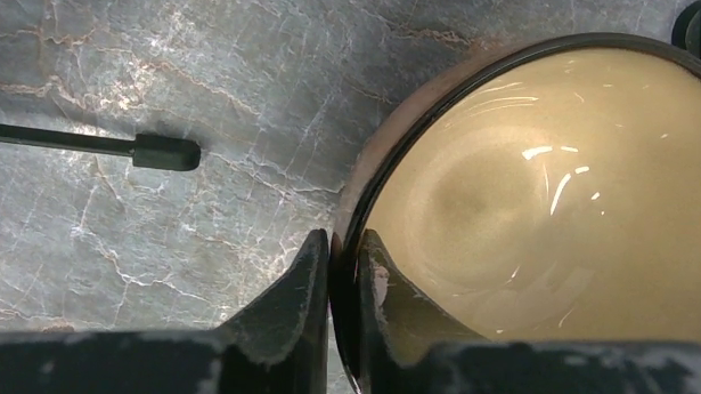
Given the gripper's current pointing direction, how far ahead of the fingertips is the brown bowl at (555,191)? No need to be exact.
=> ~1 in.
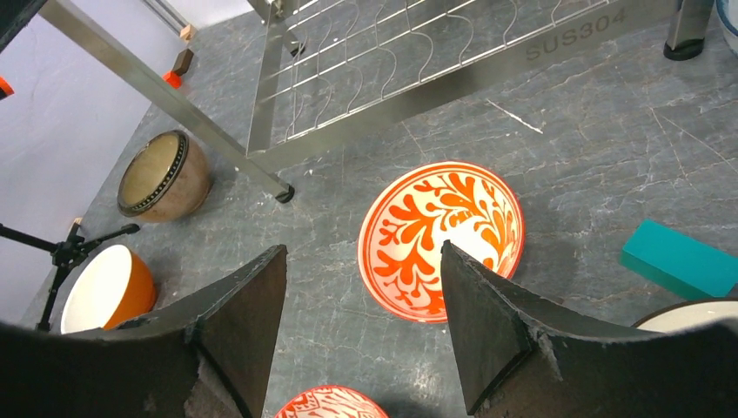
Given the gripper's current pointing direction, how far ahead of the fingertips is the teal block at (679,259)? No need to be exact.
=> ~1 in.
